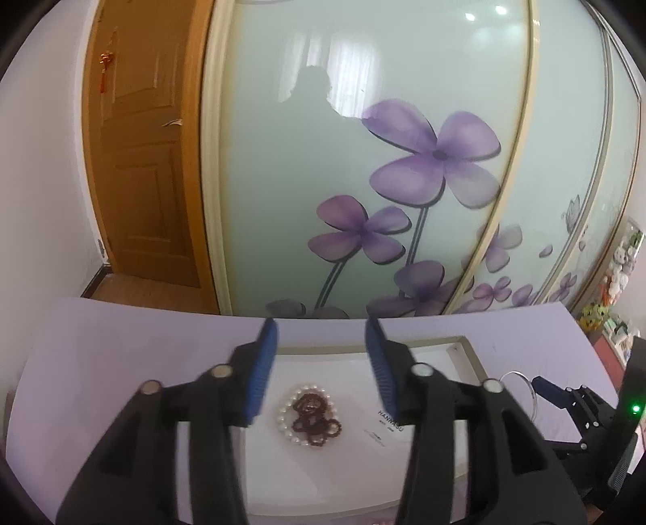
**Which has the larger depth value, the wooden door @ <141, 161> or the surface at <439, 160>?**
The wooden door @ <141, 161>.

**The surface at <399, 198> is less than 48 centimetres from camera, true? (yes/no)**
No.

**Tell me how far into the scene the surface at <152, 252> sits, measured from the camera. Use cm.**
121.0 centimetres.

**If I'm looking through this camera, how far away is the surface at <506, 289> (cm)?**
96.9 centimetres.

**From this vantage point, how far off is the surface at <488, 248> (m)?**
0.782 metres.

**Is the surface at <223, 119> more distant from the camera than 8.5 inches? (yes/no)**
Yes.

